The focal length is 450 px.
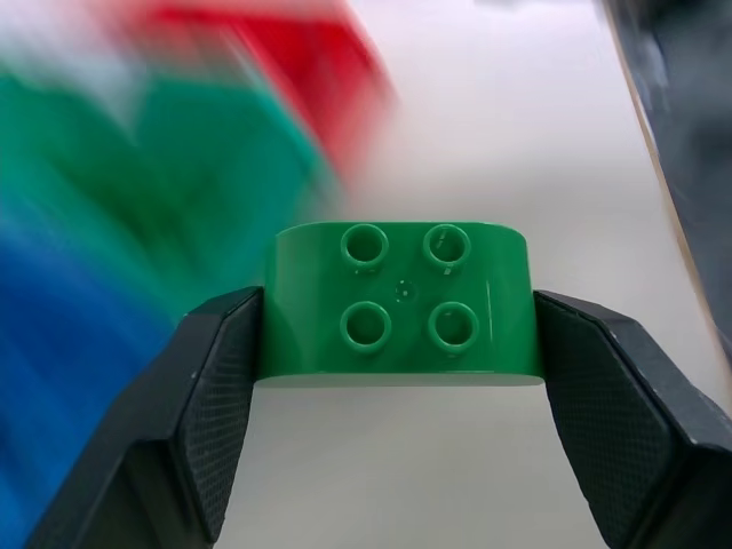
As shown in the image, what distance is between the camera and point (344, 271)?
8.9 cm

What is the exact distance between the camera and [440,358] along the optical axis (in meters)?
0.084

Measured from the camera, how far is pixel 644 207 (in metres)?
0.261

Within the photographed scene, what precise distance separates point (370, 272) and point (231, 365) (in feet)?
0.101

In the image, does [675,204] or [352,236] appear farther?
[675,204]

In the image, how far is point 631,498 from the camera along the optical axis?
0.208 ft

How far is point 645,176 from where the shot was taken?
281 millimetres

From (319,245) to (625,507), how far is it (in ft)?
0.220

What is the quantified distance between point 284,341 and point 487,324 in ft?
0.129

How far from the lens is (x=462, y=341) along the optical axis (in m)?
0.085

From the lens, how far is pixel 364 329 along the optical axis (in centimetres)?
8.6

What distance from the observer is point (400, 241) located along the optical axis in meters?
0.091

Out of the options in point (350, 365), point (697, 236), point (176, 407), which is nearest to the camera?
point (176, 407)

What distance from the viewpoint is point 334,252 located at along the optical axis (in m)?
0.090

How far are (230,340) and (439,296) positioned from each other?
0.039 meters

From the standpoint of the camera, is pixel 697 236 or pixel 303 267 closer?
pixel 303 267

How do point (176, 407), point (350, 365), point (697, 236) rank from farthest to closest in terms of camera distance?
point (697, 236) > point (350, 365) > point (176, 407)

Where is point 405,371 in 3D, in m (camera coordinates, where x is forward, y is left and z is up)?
(0.084, -0.008, -0.018)

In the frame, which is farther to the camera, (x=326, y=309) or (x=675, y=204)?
(x=675, y=204)

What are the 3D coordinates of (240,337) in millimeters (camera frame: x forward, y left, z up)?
(83, 23, -11)

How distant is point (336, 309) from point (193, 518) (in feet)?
0.135

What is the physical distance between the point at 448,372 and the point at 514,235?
3.4 cm

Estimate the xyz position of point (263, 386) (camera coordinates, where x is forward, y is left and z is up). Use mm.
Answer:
(97, 22, -24)
